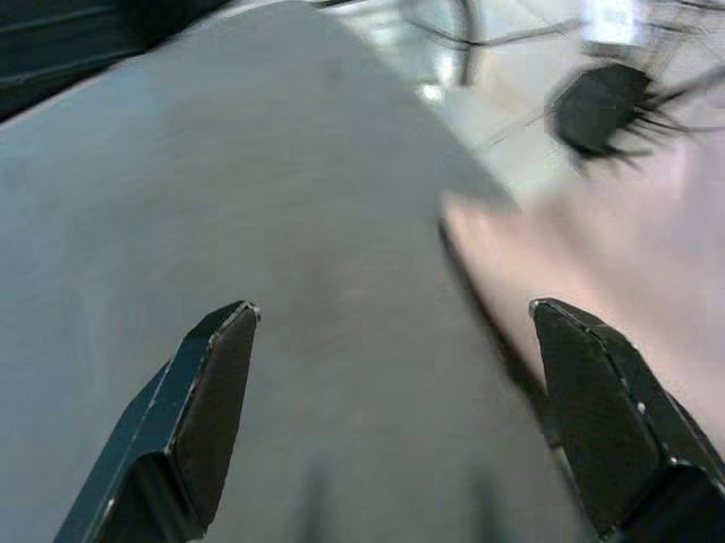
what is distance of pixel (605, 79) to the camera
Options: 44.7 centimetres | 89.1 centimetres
89.1 centimetres
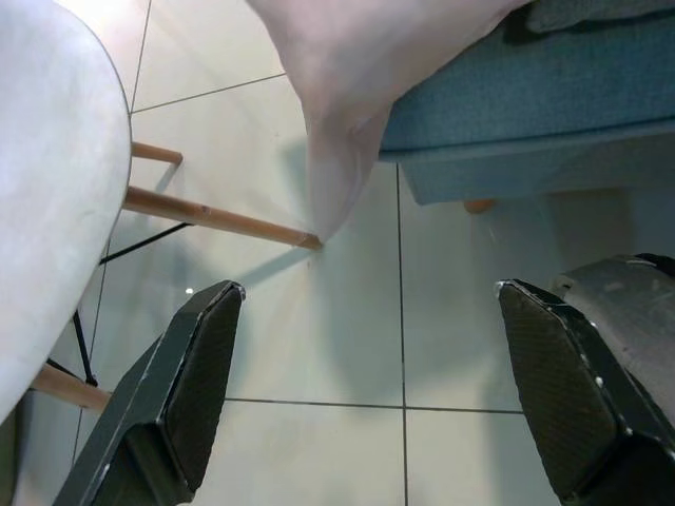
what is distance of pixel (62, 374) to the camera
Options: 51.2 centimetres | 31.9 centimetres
51.2 centimetres
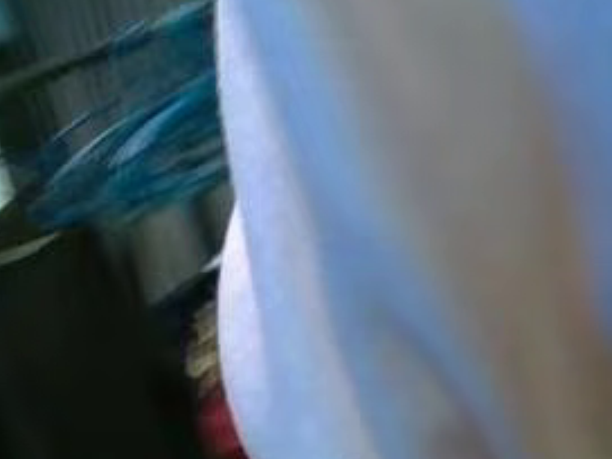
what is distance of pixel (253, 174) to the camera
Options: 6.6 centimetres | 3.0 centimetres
6.6 centimetres
